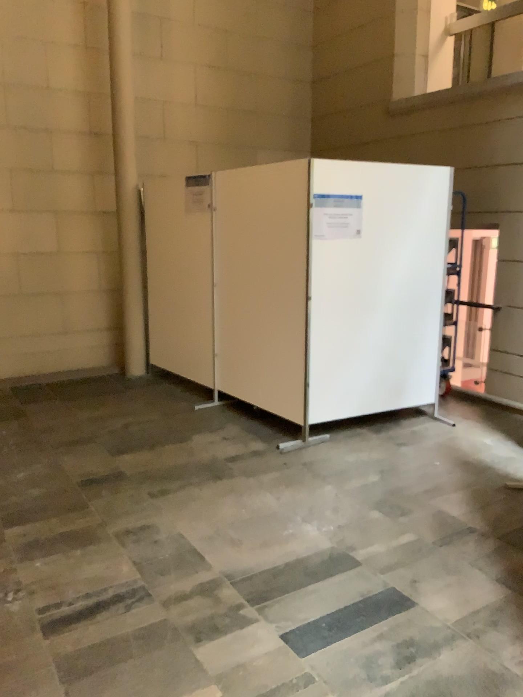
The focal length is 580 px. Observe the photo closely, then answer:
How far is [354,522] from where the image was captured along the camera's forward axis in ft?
9.92

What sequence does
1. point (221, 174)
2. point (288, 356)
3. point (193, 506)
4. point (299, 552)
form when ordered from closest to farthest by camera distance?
1. point (299, 552)
2. point (193, 506)
3. point (288, 356)
4. point (221, 174)

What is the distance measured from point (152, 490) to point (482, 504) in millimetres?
1852

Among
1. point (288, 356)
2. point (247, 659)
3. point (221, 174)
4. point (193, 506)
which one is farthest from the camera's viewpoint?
point (221, 174)

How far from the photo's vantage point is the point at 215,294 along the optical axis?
16.0 feet

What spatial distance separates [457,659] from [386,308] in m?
2.62

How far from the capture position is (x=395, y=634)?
7.21 feet

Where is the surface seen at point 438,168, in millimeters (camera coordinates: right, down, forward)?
(1315, -1328, 4363)

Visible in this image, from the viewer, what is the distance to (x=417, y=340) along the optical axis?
446 centimetres

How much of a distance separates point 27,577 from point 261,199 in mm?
2845

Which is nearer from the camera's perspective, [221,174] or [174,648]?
[174,648]

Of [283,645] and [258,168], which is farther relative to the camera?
[258,168]

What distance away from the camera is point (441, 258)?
4477mm

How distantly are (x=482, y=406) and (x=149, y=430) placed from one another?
2682mm

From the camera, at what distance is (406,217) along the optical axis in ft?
13.8

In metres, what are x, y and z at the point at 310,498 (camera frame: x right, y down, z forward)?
(0.27, 0.86, 3.30)

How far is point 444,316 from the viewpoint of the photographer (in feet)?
15.9

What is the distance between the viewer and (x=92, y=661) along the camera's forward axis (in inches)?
81.7

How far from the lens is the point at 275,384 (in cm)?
430

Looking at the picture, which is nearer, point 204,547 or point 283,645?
point 283,645

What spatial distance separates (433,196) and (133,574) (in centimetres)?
330

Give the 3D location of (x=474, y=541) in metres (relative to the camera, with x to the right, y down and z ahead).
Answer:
(1.03, 0.95, 2.83)

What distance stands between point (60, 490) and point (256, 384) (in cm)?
170
